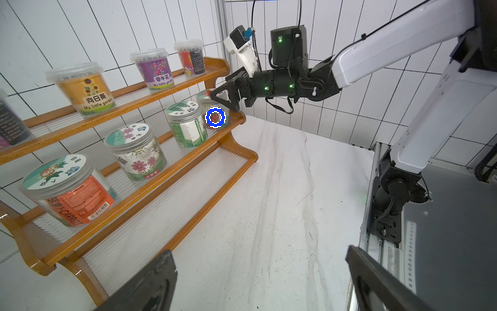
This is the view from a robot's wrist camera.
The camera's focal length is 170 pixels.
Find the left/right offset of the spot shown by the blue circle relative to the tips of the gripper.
Left: 11.1 centimetres.

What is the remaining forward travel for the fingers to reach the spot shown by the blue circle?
About 39.7 centimetres.

